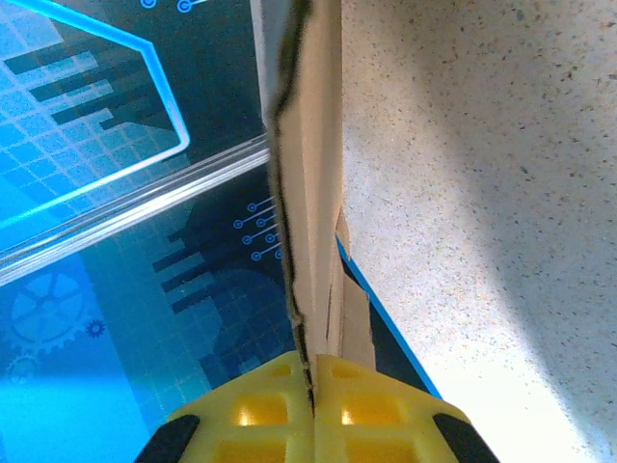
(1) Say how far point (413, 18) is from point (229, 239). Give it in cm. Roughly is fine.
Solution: 53 centimeters
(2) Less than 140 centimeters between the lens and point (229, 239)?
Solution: yes
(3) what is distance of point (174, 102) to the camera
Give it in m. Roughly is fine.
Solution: 0.57 meters
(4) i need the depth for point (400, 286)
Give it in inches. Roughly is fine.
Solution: 19 inches
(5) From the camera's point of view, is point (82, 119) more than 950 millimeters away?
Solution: no
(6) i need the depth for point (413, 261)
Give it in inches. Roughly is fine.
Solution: 17 inches
